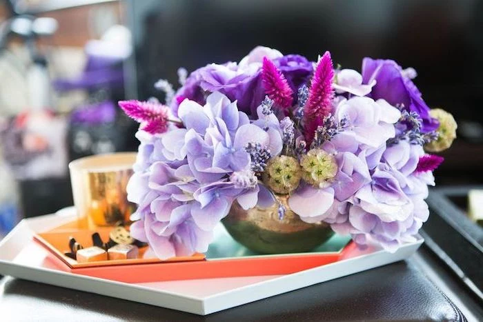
Need depth of the point at (93,198) from the camera. I need it in cm. Just the number.
80.2

Need depth of the orange lacquer tray at (174,265) from the camera. I need it in cm. Just the number.
71.4

Need depth of the gold bowl vase at (274,229) from the camera. I need it in cm. Just the number.
73.6

Need depth of the point at (104,234) from the camera. I need it in cm. Just the number.
76.8

Need depth of the flower arrangement at (285,149) from the camera. I need it in cm. Just the number.
69.5

Need depth of the teal plate at (239,251) from the camera. I need it in cm. Just the number.
78.1

Find the distance between the orange lacquer tray at (174,265) and the flower arrangement at (285,149). I need it in cm. Just the number.
14.2

If I'm looking through this camera, how far away is the point at (161,201) (cm)? Just the number.
70.1

